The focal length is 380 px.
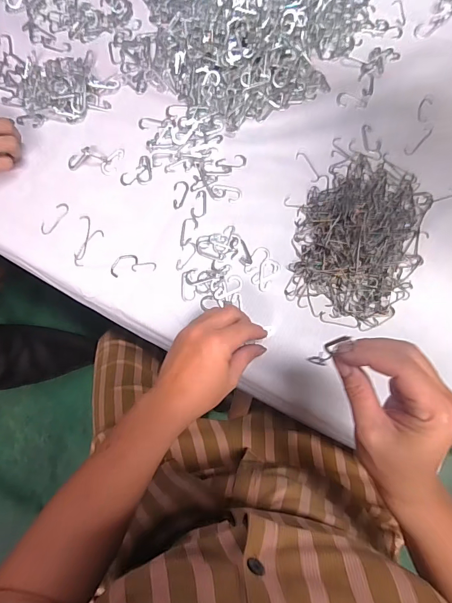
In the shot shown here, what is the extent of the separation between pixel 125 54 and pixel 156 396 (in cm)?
44.3

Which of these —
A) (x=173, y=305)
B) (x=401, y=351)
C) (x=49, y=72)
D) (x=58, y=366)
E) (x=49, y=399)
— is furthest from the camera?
(x=49, y=399)

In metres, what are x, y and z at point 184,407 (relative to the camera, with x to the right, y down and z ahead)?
(-0.037, 0.094, 0.329)

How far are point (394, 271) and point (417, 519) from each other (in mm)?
255

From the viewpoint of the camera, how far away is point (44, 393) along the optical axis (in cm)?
114.7

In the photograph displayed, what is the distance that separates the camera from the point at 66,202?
18.05 inches

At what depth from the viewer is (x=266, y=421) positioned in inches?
19.78

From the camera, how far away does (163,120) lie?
18.80 inches

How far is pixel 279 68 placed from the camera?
467 millimetres

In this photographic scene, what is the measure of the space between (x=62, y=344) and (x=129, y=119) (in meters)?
0.662

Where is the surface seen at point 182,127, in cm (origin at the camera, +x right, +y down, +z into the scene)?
(-5.5, -21.3, 47.2)

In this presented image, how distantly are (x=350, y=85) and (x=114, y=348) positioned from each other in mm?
497

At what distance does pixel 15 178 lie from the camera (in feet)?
1.528

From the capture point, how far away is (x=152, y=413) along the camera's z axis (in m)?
0.327

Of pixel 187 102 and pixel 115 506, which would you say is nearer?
pixel 115 506

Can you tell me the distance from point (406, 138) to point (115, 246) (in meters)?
0.368

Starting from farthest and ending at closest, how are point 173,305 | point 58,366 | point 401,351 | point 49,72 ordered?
1. point 58,366
2. point 49,72
3. point 173,305
4. point 401,351

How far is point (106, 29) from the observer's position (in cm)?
50.9

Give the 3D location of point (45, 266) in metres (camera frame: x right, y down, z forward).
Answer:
(-0.215, -0.041, 0.439)

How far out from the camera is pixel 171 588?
0.226 metres

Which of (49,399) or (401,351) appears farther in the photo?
(49,399)

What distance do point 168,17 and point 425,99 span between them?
337mm
